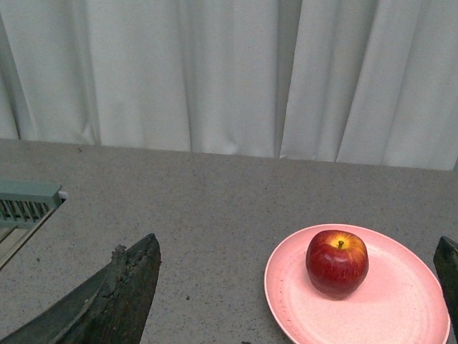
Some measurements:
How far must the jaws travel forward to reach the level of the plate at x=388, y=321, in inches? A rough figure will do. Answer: Projected onto the approach axis, the distance from the fingertips to the plate at x=388, y=321 comes to 7 in.
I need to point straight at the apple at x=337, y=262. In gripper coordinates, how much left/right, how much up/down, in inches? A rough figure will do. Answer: To line the gripper up with the apple at x=337, y=262 in its own frame, it should move 3 in right and 8 in down.
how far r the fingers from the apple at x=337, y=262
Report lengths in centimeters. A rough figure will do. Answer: Straight-line range from the fingertips to the apple at x=337, y=262: 31 cm.
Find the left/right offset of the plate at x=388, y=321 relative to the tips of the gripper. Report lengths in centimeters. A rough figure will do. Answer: With respect to the gripper tips, the lateral displacement of the plate at x=388, y=321 is 14 cm right.
